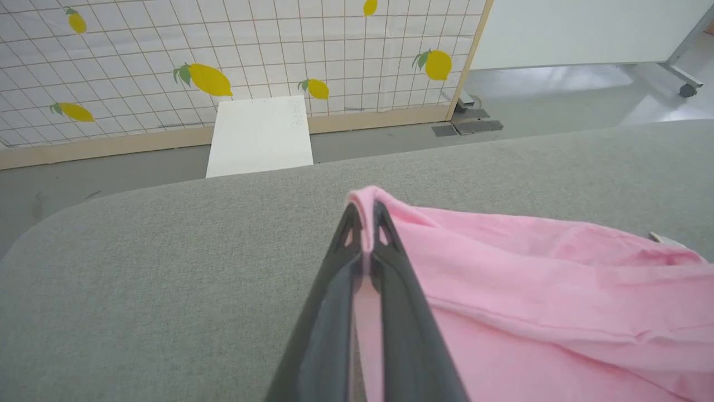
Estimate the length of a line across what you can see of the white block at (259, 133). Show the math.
Physical size ≈ 21.8 cm
Opposite edges: (213, 139), (307, 128)
Apparent size = √((307 - 213)² + (139 - 128)²) = 95 px
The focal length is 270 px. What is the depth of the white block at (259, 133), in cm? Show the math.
Distance from the camera = focal length · physical size / apparent size = 270 · 21.8 / 95 = 62.0 cm
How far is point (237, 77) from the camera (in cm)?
65.7
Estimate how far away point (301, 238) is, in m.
0.237
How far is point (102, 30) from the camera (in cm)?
51.8
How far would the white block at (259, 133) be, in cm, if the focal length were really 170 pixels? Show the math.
Distance from the camera = focal length · physical size / apparent size = 170 · 21.8 / 95 = 39.0 cm
